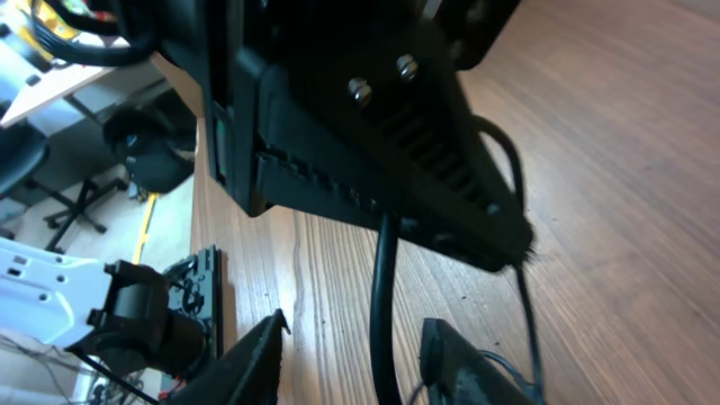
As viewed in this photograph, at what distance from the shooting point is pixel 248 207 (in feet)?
0.43

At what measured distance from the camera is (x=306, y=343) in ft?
1.34

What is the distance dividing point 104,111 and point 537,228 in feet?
7.89

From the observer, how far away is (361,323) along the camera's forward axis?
1.309ft

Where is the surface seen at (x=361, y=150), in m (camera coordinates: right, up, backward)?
(0.001, 0.012, -0.089)

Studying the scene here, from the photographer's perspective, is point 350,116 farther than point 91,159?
No

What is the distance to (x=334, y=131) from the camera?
87 mm

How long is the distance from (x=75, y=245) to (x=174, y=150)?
814 mm

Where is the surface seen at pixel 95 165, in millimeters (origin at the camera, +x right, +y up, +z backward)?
(-1692, 232, -2341)

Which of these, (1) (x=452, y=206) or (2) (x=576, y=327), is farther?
(2) (x=576, y=327)

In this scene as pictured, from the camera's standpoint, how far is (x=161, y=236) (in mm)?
1833

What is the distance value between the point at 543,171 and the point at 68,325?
492 mm

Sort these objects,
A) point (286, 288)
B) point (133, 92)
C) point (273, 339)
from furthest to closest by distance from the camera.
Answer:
point (133, 92), point (286, 288), point (273, 339)

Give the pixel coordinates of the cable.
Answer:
(383,294)

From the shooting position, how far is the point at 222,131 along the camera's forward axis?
0.374ft

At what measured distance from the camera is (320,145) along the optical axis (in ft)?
0.30

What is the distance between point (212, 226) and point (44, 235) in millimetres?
2349

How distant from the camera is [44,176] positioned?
227.5 cm
